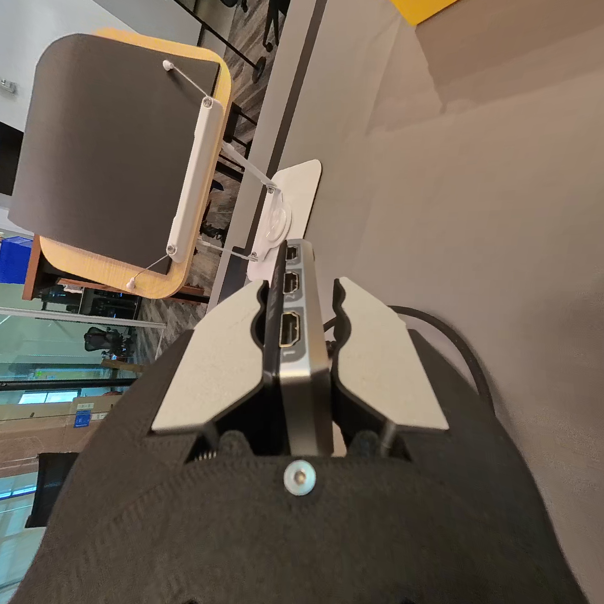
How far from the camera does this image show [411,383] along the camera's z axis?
0.072 m

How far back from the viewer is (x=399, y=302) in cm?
26.6

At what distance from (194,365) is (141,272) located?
13.56 inches

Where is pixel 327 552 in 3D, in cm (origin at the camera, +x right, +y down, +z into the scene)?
(0.4, 4.0, 4.0)

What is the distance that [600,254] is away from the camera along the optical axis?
16.3cm

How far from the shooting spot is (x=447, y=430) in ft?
0.199

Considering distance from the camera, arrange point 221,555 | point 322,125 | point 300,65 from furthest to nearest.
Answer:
point 300,65 → point 322,125 → point 221,555

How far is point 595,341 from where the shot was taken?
0.522 ft

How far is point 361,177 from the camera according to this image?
338 millimetres

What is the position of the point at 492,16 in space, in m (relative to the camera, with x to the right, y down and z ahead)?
(0.181, -0.271, 0.241)

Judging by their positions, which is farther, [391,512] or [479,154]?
[479,154]

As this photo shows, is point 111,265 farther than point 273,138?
No

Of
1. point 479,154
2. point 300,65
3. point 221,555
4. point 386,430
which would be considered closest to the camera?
point 221,555

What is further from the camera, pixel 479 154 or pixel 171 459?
pixel 479 154

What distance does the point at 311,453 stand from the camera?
2.98 inches

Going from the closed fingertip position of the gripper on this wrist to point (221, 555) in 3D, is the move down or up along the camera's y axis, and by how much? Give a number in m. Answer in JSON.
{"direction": "down", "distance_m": 0.050}

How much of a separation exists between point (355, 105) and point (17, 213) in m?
0.571

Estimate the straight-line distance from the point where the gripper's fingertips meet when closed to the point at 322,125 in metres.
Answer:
0.406

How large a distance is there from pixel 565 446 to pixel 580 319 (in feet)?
0.268

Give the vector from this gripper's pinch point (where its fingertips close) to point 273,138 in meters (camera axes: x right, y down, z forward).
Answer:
(-0.064, -0.354, 0.421)

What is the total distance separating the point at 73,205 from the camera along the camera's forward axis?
1.202 ft

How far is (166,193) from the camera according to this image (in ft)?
1.127

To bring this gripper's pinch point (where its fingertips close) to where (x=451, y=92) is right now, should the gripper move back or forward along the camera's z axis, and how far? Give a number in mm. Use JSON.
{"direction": "forward", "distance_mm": 117}

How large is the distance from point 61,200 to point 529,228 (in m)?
0.564

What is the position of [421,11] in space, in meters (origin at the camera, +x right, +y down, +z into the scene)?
(0.135, -0.329, 0.287)

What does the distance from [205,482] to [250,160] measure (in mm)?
723

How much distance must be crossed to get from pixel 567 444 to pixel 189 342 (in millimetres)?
233
